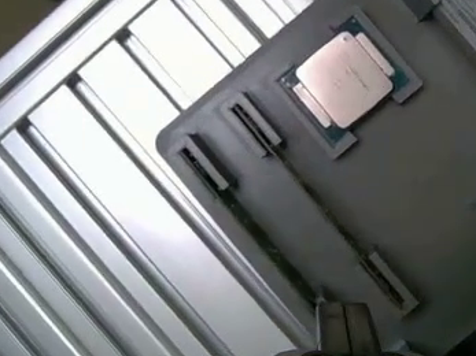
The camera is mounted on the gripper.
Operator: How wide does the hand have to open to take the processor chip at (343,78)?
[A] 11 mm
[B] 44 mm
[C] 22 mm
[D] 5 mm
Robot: B
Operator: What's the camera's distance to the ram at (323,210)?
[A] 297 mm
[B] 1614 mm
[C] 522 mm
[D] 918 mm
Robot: A
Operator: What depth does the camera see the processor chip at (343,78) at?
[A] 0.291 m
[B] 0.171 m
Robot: A
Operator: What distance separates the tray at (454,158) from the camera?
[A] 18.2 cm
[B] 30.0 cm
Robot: B
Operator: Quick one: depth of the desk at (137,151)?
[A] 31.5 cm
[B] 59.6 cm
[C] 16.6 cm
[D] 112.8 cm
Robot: A
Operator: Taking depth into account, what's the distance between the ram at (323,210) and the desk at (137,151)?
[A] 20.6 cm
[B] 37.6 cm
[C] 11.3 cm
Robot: C
